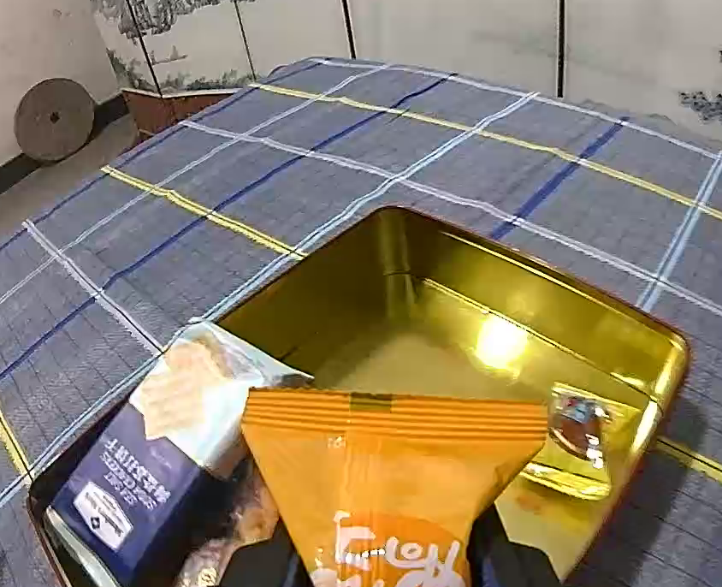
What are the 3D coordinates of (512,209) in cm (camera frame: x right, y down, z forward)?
(10.5, -6.0, 35.4)

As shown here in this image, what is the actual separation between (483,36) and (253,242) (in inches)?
33.89

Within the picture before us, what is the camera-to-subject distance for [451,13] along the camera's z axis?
987 millimetres

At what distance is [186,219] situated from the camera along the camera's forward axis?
409 millimetres

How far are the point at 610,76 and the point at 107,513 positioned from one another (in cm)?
102.5

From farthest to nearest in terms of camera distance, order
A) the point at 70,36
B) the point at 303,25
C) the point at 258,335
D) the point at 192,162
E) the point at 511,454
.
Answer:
the point at 70,36
the point at 303,25
the point at 192,162
the point at 258,335
the point at 511,454

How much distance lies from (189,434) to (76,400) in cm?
14.1

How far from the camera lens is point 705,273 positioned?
28.2 cm

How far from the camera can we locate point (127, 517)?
0.563 feet

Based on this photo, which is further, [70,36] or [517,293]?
[70,36]

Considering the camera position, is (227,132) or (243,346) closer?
(243,346)

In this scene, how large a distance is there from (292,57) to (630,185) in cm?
122.2

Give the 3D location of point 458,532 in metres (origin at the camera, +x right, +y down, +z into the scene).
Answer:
(0.017, 0.042, 0.085)

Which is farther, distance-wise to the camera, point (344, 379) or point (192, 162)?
point (192, 162)

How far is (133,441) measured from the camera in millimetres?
188

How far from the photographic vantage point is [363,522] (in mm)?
87

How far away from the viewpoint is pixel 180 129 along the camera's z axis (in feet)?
1.897

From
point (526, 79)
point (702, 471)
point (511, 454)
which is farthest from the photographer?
point (526, 79)

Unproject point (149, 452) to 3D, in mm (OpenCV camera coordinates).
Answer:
(-83, 59, 185)

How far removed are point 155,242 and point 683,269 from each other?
37.8cm

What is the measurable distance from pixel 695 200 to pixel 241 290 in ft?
1.114

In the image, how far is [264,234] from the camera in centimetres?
37.3

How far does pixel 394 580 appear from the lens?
8.0 cm
